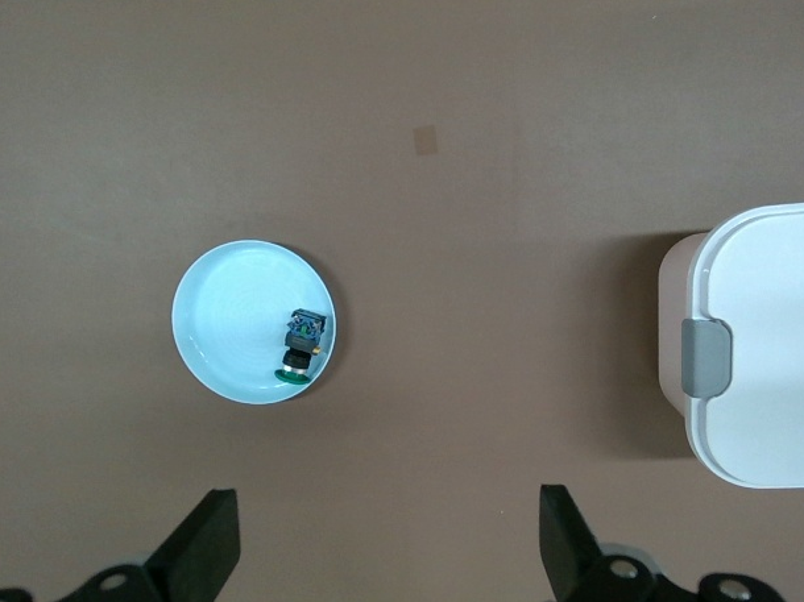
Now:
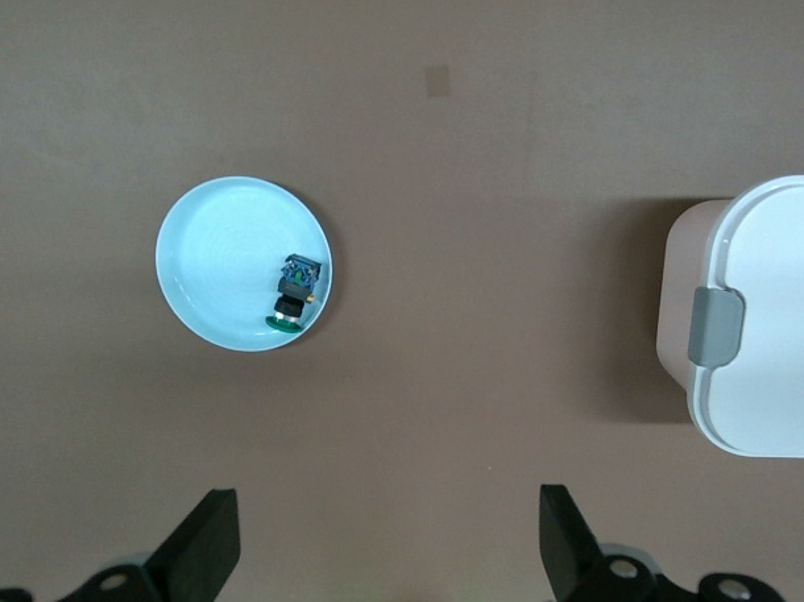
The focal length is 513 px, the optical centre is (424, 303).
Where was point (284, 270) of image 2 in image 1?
[290, 325]
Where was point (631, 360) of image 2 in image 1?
[637, 395]
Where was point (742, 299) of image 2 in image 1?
[728, 329]
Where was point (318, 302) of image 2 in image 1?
[324, 353]
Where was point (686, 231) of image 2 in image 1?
[673, 264]
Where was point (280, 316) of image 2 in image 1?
[288, 369]
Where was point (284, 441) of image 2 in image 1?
[297, 492]
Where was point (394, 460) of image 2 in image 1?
[406, 507]
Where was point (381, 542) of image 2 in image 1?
[398, 593]
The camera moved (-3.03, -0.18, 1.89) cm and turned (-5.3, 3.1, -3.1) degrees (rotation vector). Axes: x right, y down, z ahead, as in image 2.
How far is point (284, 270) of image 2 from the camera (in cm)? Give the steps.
In image 1: (290, 325)
Lens distortion: small
Without the rotation = (290, 325) rotated by (5.3, -3.1, 3.1) degrees = (260, 269)
Disparity in x = 260 - 284 = -24 px
Pixels from centre = 260 - 424 = -164 px
Depth = (focal length · move right - pixels from centre · move ahead) / disparity = (513 · (-3.03) - (-164) · 1.89) / (-24) = (-1554.39 - (-309.96)) / (-24) = -1244.43 / (-24) = 51.9 cm
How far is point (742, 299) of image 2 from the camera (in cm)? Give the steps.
In image 1: (728, 329)
Lens distortion: small
Without the rotation = (728, 329) rotated by (5.3, -3.1, 3.1) degrees = (691, 297)
Disparity in x = 691 - 742 = -51 px
Pixels from centre = 691 - 424 = 267 px
Depth = (focal length · move right - pixels from centre · move ahead) / disparity = (513 · (-3.03) - 267 · 1.89) / (-51) = (-1554.39 - 504.63) / (-51) = -2059.02 / (-51) = 40.4 cm
